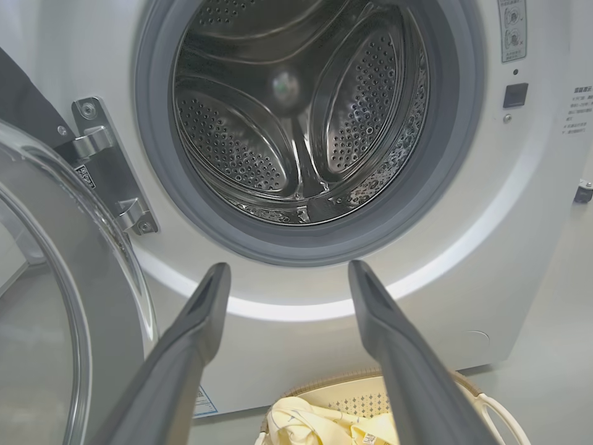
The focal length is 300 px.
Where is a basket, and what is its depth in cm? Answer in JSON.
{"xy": [350, 393], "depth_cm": 43.0}
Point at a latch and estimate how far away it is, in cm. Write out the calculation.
Location: (100, 164)
Edges: (73, 102), (130, 228)
Span in the image = √((130 − 73)² + (228 − 102)²) = 138 px
Real span ≈ 12.5 cm
Distance from the camera = focal length × real span ÷ span in the image = 300 × 12.5 ÷ 138 = 27.2 cm
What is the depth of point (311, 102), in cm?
60.8
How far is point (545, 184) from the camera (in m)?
0.327
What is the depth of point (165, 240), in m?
0.352
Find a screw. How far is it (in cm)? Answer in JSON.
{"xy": [87, 109], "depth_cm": 26.8}
